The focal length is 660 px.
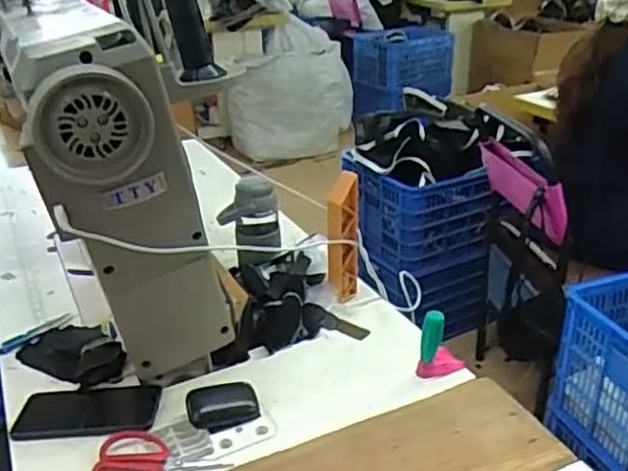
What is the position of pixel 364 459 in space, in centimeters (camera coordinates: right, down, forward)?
(5.7, 25.3, 74.4)

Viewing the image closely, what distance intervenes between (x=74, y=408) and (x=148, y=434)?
158 mm

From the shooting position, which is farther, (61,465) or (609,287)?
(609,287)

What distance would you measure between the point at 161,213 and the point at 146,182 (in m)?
0.043

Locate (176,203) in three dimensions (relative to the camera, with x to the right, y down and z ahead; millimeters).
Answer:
(-162, -38, 788)

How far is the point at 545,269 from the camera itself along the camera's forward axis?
1.777 metres

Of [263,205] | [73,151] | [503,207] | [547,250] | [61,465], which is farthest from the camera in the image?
[503,207]

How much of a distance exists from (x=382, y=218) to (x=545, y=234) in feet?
2.419

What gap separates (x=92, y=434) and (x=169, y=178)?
330mm

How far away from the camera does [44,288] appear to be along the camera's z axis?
121.0cm

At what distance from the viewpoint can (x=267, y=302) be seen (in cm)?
103.0

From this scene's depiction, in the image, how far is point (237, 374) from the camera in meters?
0.896

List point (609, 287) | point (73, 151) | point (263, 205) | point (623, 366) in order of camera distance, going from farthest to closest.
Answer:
1. point (609, 287)
2. point (623, 366)
3. point (263, 205)
4. point (73, 151)

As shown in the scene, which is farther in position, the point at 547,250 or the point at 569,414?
the point at 547,250

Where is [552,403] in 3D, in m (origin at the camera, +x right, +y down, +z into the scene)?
(0.627, 0.441, 1.710)

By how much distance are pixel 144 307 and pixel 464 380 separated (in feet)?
1.425

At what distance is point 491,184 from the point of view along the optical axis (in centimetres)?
224.1

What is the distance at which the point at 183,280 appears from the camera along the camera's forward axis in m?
0.833

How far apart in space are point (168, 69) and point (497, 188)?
161.8cm

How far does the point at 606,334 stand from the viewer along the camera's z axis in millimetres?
1453

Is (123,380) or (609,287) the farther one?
(609,287)

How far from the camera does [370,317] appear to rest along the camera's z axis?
1.063 meters

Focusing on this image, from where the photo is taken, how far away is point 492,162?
2.168m
